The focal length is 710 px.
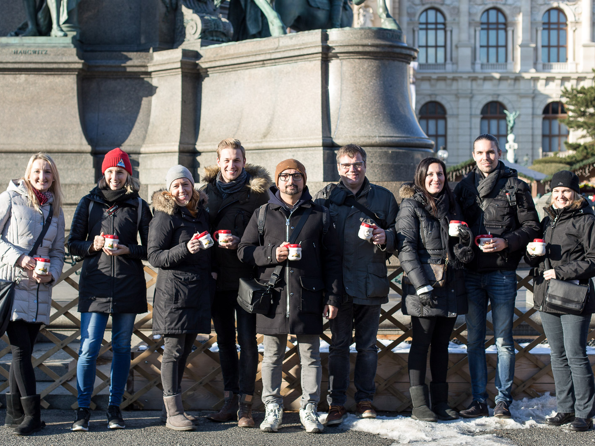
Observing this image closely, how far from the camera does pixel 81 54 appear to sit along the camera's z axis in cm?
985

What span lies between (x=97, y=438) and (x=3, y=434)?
25.0 inches

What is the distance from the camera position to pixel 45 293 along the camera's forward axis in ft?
15.9

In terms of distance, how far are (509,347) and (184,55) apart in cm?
615

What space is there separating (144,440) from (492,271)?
2648mm

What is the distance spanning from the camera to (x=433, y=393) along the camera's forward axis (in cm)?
511

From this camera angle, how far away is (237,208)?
203 inches

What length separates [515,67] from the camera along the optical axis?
61.5 meters

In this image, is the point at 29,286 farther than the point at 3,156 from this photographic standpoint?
No

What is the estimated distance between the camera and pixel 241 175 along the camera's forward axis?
17.0 ft

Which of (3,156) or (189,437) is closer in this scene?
(189,437)

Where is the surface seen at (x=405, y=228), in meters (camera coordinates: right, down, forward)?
(0.75, 0.04, 4.96)

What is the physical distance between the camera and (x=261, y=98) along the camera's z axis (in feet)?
29.7

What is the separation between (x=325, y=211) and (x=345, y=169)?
1.24 ft

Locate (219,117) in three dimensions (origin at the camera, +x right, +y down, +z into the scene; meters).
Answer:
(-1.02, -1.38, 9.34)

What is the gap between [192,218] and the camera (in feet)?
16.1

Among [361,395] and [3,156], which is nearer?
[361,395]

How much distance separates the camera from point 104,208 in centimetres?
499

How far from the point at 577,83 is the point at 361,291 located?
61794 mm

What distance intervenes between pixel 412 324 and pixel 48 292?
8.35ft

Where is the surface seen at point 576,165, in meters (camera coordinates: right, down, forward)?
(11.18, -2.30, 28.63)
